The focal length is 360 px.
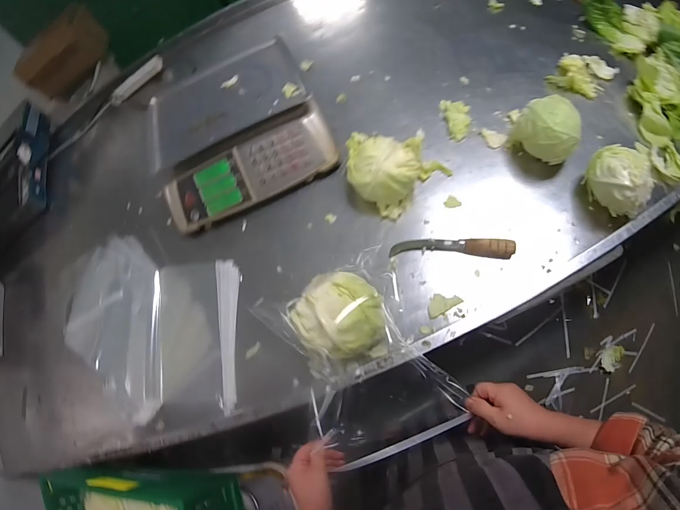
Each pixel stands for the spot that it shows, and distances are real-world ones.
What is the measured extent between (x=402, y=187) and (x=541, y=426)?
397 millimetres

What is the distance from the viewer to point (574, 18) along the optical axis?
68.2 cm

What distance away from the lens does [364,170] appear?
0.55 metres

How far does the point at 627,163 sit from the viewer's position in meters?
0.43

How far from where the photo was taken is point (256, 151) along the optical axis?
0.62m

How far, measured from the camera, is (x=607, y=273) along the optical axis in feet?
3.88

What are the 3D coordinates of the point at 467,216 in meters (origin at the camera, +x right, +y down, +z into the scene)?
(0.214, -0.065, 0.575)

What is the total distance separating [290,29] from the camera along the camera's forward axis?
2.722ft

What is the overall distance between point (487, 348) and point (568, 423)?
0.93 meters

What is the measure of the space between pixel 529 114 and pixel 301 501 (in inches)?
26.89

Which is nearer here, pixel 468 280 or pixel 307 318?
pixel 307 318

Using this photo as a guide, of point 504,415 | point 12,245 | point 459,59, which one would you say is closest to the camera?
point 504,415

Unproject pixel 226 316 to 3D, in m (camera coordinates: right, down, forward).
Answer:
(-0.196, 0.107, 0.594)

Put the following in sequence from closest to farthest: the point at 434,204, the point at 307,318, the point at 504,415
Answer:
the point at 504,415
the point at 307,318
the point at 434,204

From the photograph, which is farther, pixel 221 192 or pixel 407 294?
pixel 221 192

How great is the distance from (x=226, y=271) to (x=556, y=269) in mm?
572

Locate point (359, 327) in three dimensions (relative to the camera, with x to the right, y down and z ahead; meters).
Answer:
(0.025, 0.091, 0.446)

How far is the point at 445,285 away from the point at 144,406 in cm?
59.0

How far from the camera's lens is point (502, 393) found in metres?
0.40

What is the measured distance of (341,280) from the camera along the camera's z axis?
1.523 feet

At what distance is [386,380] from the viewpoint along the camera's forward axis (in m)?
1.14

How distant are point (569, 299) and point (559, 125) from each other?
0.97m

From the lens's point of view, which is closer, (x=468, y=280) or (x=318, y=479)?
(x=318, y=479)
